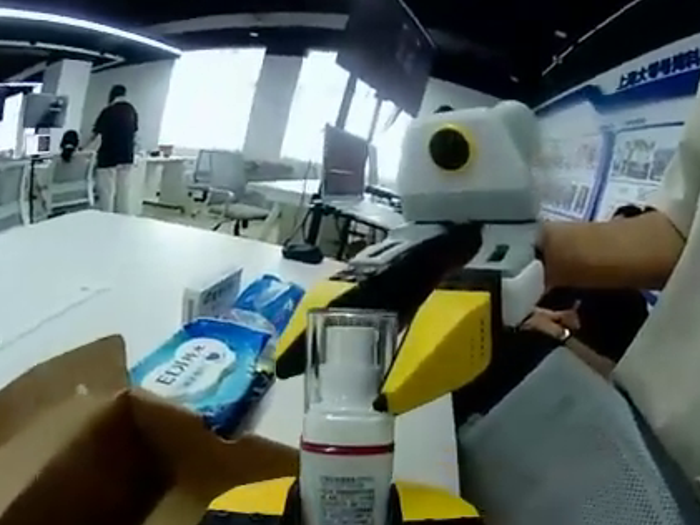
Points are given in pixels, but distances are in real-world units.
Q1. how far between the spot at (122, 178) and the spot at (576, 422)
A1. 145.3 inches

Q2. In this picture, how far from the camera is the spot at (576, 422)?
A2. 9.4 inches

Q3. If I'm looking through this camera, how far away is the spot at (494, 318)?
A3. 4.5 inches

